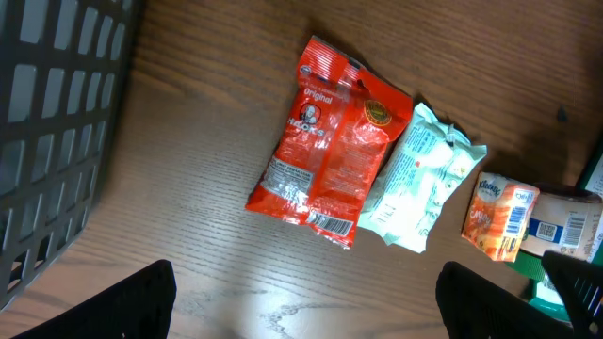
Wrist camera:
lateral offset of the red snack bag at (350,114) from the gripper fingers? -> right by 1.6 inches
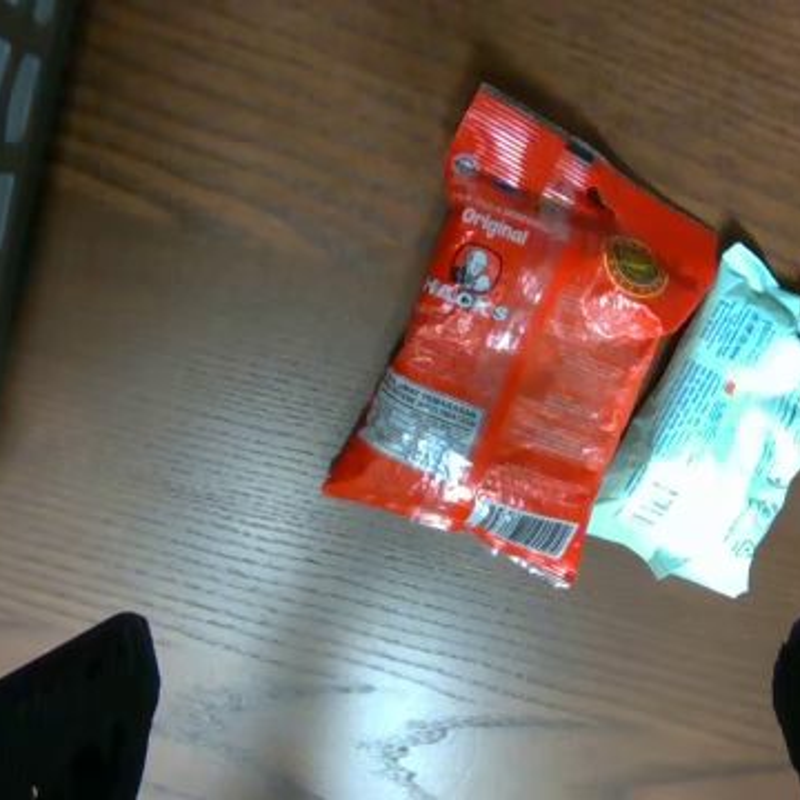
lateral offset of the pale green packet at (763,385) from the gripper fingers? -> right by 4.7 inches
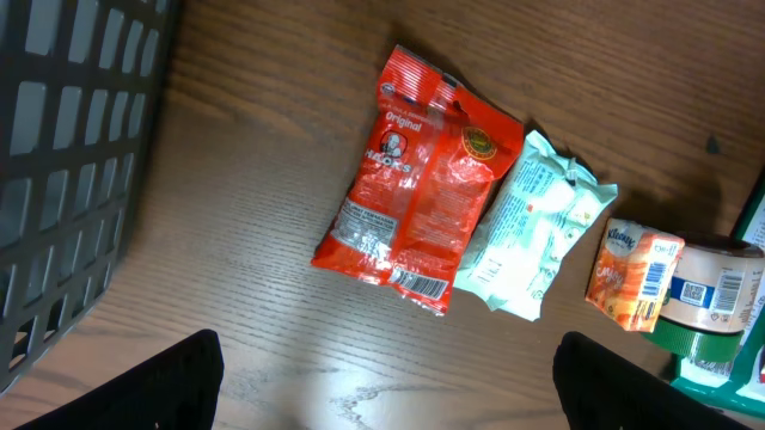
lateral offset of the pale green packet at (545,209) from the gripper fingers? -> right by 4.7 inches
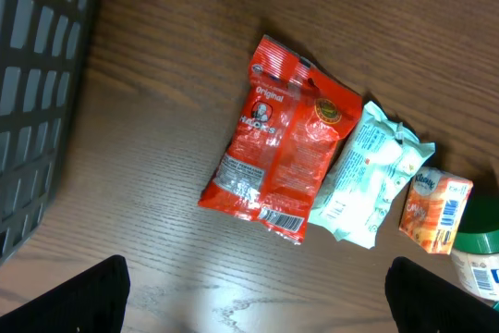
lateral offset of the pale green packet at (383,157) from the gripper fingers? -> right by 4.8 inches
